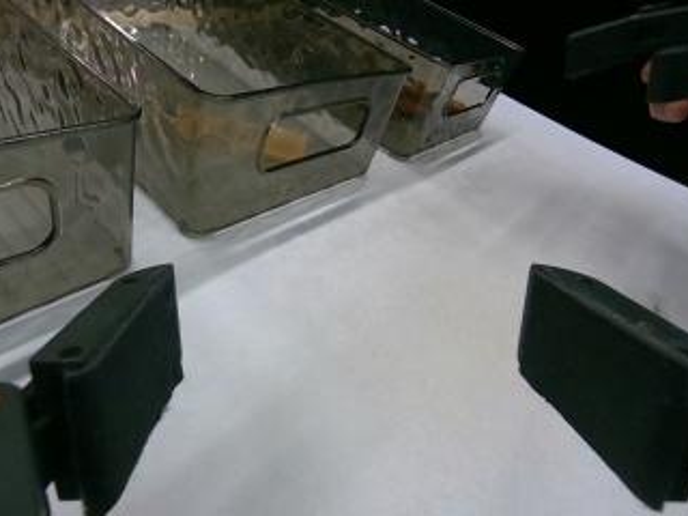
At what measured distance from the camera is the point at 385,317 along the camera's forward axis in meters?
0.232

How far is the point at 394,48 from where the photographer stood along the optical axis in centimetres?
32.7

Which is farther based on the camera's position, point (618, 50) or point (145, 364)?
point (618, 50)

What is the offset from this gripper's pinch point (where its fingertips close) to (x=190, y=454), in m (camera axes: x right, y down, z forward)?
(-0.054, 0.059, 0.040)

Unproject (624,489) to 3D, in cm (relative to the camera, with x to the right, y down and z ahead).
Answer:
(11.6, 9.6, 20.0)

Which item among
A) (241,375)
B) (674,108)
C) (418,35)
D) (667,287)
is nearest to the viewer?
(241,375)

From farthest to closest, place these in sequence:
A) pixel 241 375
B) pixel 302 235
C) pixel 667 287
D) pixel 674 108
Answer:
1. pixel 667 287
2. pixel 674 108
3. pixel 302 235
4. pixel 241 375

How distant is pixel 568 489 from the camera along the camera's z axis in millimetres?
191

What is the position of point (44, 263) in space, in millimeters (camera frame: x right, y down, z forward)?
(-109, 2, 162)

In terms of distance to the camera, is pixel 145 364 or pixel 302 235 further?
pixel 302 235

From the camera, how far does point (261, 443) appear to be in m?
0.165

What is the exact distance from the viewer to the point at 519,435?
8.03 inches

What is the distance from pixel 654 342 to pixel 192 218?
19.6cm

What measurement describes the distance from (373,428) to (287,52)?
276 mm

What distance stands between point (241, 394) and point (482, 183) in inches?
10.67

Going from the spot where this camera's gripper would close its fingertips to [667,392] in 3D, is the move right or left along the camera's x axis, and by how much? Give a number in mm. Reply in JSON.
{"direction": "right", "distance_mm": 44}

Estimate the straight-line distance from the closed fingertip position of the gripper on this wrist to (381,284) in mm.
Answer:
136

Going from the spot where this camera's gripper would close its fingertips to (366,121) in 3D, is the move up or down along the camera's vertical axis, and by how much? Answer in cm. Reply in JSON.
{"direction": "up", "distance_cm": 8.9}

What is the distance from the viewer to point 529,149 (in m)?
0.460

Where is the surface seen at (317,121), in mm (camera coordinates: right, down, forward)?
(-18, -87, 297)

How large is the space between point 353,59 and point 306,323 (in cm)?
18.6

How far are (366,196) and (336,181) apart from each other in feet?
0.074

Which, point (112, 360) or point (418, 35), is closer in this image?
point (112, 360)

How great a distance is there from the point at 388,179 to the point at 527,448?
0.196 meters

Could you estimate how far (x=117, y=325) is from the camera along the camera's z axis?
7.1 cm

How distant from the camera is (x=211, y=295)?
207 millimetres

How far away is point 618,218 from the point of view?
0.404 metres
